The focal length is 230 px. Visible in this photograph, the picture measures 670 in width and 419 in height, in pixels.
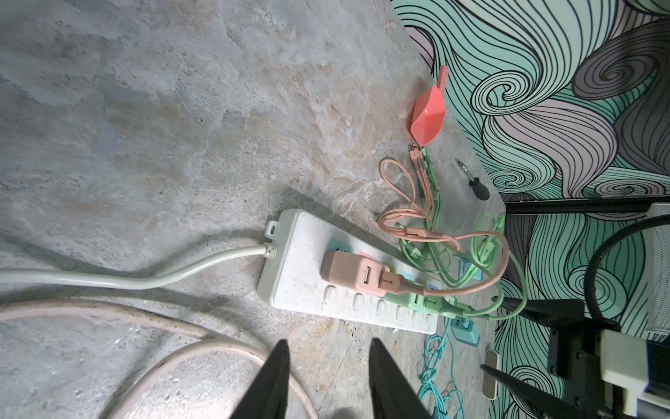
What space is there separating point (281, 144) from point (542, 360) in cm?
88.3

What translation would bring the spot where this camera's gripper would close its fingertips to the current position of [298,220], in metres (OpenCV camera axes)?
(-0.026, -0.047, 0.103)

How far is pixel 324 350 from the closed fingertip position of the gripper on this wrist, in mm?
182

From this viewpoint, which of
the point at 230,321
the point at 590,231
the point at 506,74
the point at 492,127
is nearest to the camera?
the point at 230,321

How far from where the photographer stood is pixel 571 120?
1.585 feet

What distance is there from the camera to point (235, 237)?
0.634ft

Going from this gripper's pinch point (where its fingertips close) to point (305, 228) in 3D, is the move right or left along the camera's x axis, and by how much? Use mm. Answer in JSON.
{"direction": "left", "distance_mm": 20}

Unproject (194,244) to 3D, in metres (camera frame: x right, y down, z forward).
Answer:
(-0.100, 0.020, 0.173)

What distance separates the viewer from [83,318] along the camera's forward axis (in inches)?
5.33

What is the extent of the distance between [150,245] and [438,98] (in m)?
0.413

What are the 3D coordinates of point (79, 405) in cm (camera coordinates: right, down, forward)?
(-14.4, 10.1, 13.4)

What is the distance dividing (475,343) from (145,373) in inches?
20.57

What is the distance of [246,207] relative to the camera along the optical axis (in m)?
0.200

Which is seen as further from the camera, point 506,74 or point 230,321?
point 506,74

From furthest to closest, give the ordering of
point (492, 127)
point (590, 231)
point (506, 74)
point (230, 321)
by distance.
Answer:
point (590, 231), point (492, 127), point (506, 74), point (230, 321)

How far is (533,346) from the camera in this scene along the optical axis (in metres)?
0.670

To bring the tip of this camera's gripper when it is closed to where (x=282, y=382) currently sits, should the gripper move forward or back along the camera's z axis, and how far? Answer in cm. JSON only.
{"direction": "back", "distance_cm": 1.8}

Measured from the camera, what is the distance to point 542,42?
0.375 metres

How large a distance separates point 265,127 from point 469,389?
671mm

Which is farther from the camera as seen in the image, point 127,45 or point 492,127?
point 492,127

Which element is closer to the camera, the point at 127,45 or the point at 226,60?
the point at 127,45

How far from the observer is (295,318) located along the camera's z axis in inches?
9.11

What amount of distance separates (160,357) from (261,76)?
0.718 ft

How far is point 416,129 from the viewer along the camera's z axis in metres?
0.369

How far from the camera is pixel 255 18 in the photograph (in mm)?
207

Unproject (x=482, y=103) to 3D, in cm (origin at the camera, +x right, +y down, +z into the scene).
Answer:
(32.3, -22.3, 49.9)

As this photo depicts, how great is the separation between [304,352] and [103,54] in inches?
10.43
